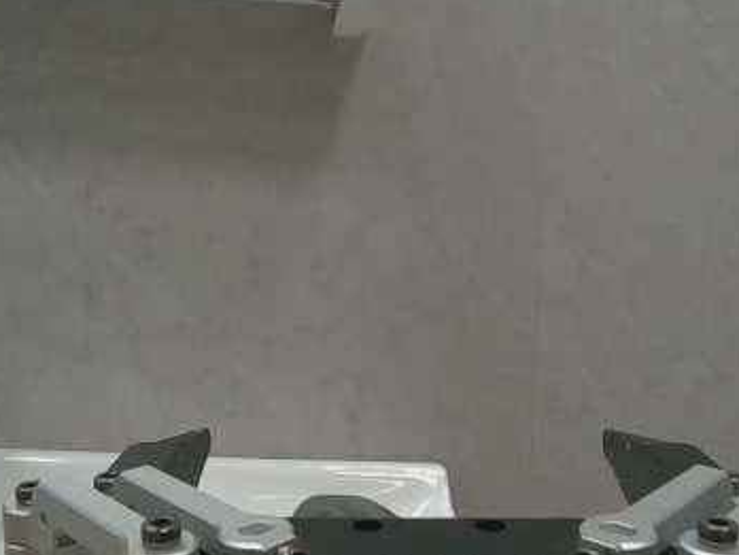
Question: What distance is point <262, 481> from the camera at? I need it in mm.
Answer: 673 millimeters

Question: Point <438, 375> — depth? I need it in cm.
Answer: 71.6 centimeters

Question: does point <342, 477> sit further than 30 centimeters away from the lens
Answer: yes

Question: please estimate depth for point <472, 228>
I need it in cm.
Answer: 71.9 centimeters

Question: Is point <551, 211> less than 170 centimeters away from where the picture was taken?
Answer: yes

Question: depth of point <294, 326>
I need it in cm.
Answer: 70.1 centimeters

